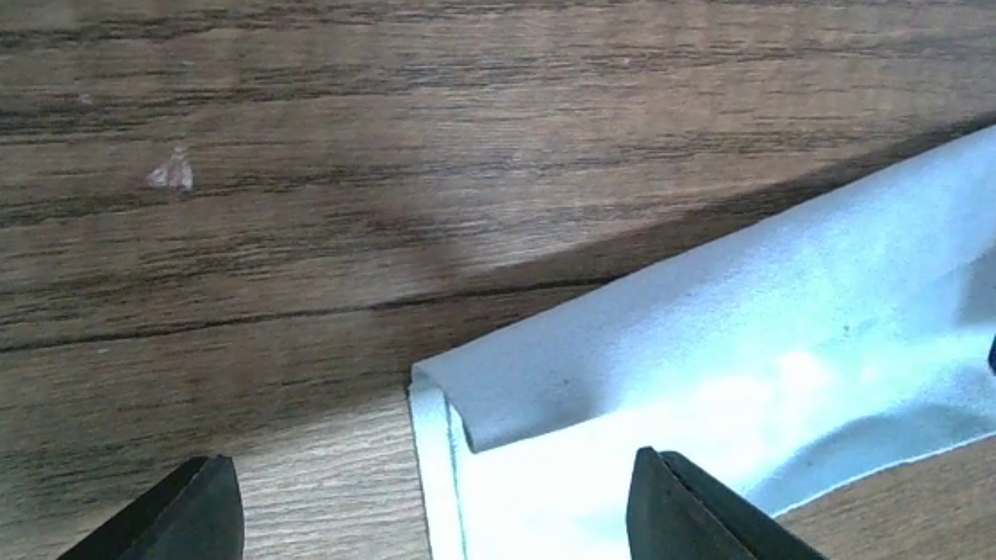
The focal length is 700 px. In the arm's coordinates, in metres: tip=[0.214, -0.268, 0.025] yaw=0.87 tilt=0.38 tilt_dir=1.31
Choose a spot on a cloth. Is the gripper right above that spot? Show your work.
Cloth: at (775, 386)
Spot straight below the gripper: (395, 424)
Offset right in the picture ≈ 0.077 m
Offset up in the picture ≈ -0.006 m (measured in the arm's xy plane; from this camera angle, the point appears above the landing spot)
Picture right, in the arm's axes = (cos(yaw), sin(yaw)) = (cos(0.87), sin(0.87)) = (0.645, 0.764)
Picture up, in the arm's axes = (-sin(yaw), cos(yaw)) = (-0.764, 0.645)
Move = offset right · picture right + offset up · picture up = 0.077 · (0.645, 0.764) + (-0.006) · (-0.764, 0.645) = (0.054, 0.055) m
New position = tip + move = (0.214, -0.268) + (0.054, 0.055) = (0.268, -0.213) m
Distance to move = √(0.054² + 0.055²) = 0.077 m
Lined up (within 0.02 m)? 0.077 ≥ 0.02, so no
